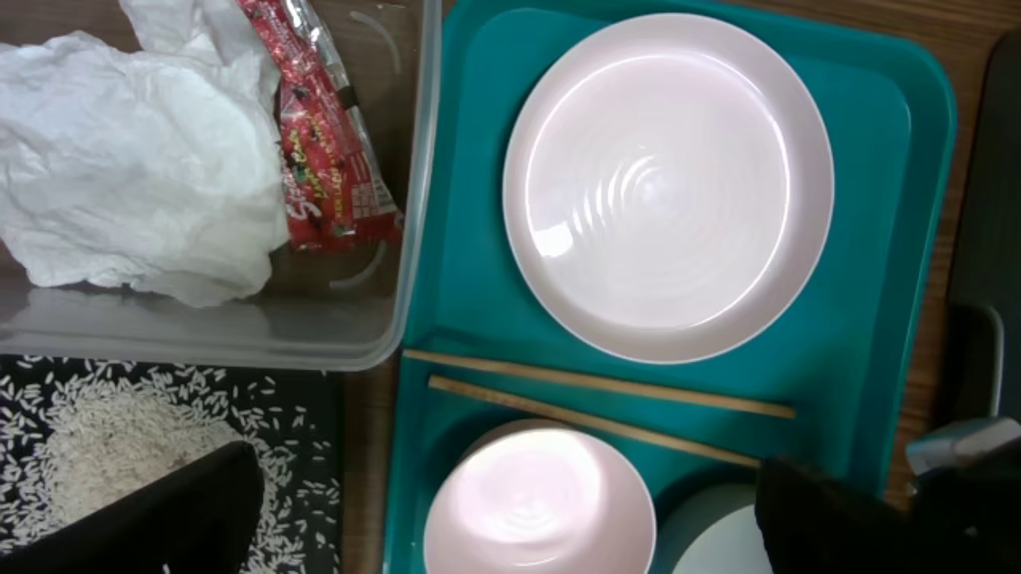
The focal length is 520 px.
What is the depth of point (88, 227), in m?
0.246
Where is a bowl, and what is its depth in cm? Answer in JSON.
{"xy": [540, 509], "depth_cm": 30.7}
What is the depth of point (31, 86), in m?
0.245
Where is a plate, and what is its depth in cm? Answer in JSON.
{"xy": [667, 168], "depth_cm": 29.6}
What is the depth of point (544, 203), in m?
0.288
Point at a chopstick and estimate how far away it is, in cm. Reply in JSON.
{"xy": [565, 377], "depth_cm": 30.0}
